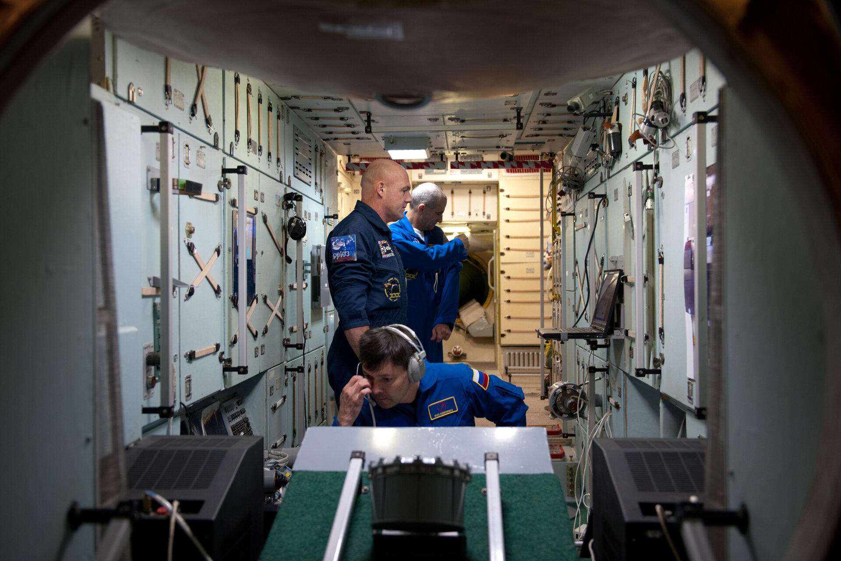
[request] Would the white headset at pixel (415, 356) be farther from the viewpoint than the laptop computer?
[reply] No.
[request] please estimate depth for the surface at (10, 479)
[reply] 0.92 m.
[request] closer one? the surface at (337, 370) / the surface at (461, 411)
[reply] The surface at (461, 411).
